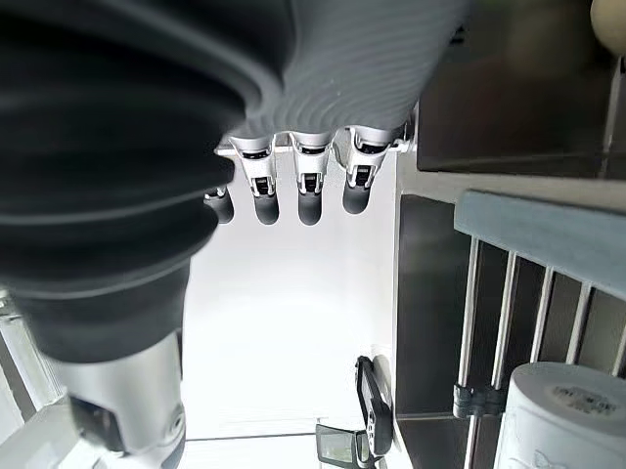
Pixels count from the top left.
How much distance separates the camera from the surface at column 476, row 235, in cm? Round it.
About 22 cm.
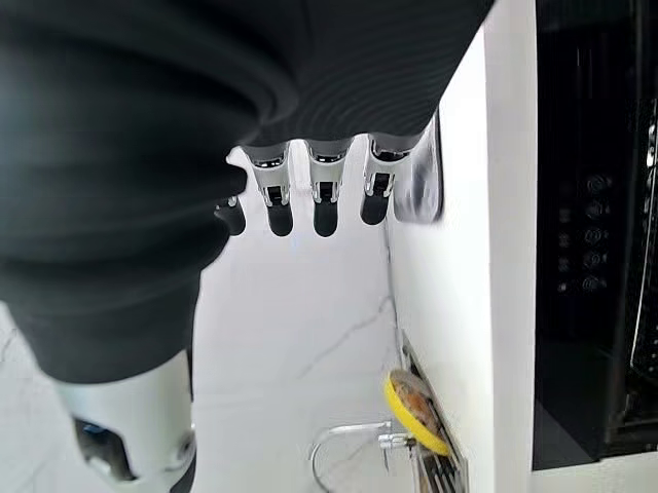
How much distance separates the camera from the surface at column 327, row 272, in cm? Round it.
About 87 cm.
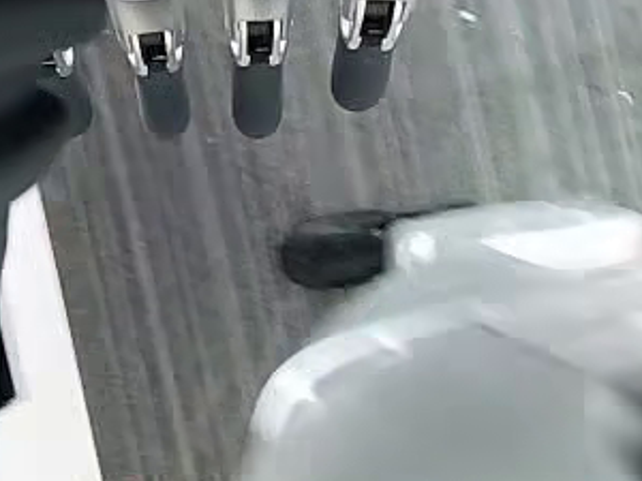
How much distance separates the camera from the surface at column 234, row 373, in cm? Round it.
About 67 cm.
